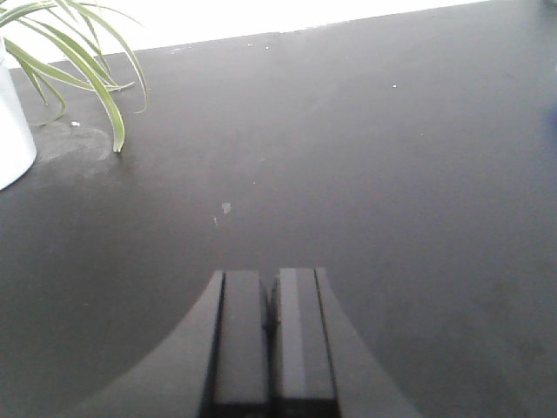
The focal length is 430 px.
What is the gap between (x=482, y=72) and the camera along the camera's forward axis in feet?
1.66

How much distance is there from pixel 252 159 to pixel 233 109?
124 mm

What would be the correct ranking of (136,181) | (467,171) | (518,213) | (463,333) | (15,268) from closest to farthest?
1. (463,333)
2. (518,213)
3. (15,268)
4. (467,171)
5. (136,181)

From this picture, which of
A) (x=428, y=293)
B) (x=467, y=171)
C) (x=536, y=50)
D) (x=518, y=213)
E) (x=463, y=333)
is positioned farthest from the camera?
(x=536, y=50)

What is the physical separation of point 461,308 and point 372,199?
11.4 centimetres

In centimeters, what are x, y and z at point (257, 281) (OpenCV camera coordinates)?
(-0.3, 2.3, 10.8)

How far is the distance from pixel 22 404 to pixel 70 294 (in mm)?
79

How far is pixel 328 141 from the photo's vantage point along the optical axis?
16.86 inches

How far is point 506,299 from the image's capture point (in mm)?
255

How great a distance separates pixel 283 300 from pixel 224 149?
35.5 cm

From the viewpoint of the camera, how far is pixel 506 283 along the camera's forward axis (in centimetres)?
26.4

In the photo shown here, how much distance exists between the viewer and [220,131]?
477mm

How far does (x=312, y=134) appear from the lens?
445 millimetres

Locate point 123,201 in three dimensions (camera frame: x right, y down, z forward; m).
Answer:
(-0.133, 0.010, 0.391)

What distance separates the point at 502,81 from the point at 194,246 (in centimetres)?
38.8

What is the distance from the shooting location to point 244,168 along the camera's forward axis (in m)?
0.41

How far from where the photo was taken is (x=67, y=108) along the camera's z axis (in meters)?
0.59

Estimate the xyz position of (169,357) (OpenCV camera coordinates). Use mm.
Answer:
(-19, 31, 80)

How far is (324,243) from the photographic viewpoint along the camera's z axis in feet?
1.02

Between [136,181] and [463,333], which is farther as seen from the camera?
[136,181]

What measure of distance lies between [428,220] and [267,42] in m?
0.49

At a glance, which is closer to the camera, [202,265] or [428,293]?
[428,293]

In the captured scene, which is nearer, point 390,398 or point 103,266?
point 390,398
